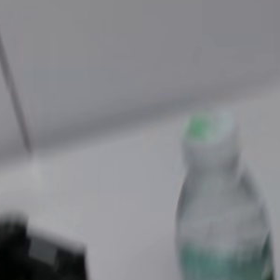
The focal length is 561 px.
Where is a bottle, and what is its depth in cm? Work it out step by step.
Pixel: (225, 272)
Endpoints: (175, 241), (271, 233)
Size in the image = sqrt((271 - 175)^2 + (241 - 233)^2) = 96 px
True size ≈ 6.0 cm
Depth = focal length * true size / size in the image = 561 * 6.0 / 96 = 35.1 cm
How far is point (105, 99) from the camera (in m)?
0.766
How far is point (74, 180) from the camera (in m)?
0.678
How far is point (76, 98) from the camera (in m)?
0.752
